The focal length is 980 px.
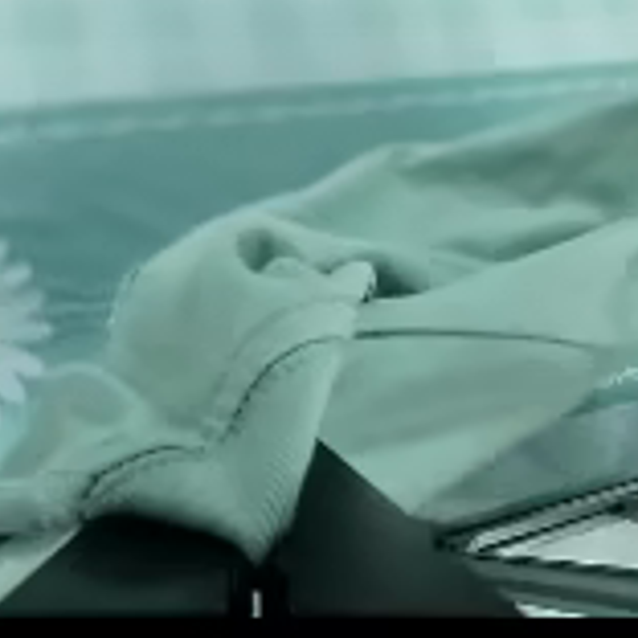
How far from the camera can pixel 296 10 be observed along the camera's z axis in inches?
26.79

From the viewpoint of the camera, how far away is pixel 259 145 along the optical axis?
64.4 centimetres

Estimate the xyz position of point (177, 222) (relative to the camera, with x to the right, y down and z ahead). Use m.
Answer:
(-0.088, -0.060, 0.608)

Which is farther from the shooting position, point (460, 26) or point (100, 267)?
point (460, 26)

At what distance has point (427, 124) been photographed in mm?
704

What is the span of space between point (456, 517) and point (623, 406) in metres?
0.165

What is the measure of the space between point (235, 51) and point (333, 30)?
79mm

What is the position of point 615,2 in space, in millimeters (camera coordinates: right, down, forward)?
(241, -259, 806)

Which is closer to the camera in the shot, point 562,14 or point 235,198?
point 235,198

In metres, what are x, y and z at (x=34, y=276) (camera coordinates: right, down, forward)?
(-0.165, -0.025, 0.562)

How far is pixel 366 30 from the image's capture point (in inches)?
27.58

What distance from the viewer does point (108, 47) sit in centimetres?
61.6

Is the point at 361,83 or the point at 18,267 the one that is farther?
the point at 361,83

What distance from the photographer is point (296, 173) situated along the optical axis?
0.651 metres

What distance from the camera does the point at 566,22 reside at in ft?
2.558

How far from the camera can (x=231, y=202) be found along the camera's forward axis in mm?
627

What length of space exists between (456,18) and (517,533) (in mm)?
376

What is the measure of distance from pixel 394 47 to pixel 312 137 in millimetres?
104

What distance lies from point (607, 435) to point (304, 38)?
353 mm

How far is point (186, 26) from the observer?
64.2 centimetres

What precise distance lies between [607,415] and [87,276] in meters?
0.382
